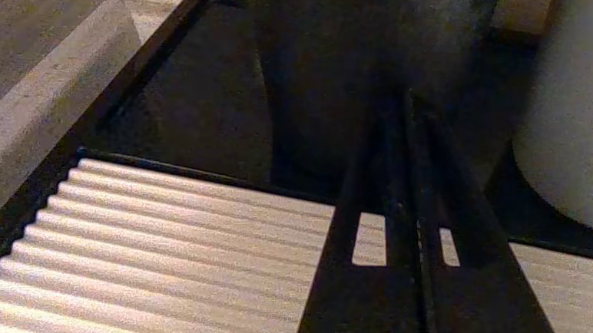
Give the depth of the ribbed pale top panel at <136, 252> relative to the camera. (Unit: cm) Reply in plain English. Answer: Looks like 14.7 cm.
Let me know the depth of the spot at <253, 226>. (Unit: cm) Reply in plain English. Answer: The depth is 14.9 cm.
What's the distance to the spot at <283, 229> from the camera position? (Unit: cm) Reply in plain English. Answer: About 14.8 cm from the camera.
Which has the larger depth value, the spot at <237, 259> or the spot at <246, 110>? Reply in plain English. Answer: The spot at <246, 110> is further away.
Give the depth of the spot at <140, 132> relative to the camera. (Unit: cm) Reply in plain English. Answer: About 18.0 cm.
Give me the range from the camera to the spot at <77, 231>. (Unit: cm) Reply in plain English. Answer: Somewhere near 15.3 cm.
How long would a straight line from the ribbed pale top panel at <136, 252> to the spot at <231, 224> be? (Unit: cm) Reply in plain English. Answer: It's about 2.7 cm.
